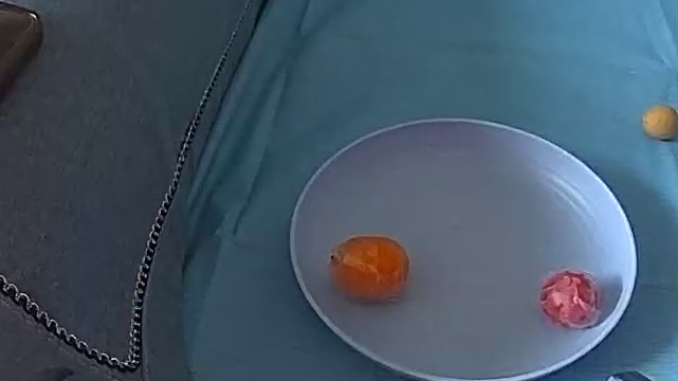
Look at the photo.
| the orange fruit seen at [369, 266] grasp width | 0.042 meters |
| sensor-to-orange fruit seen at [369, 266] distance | 0.420 meters |
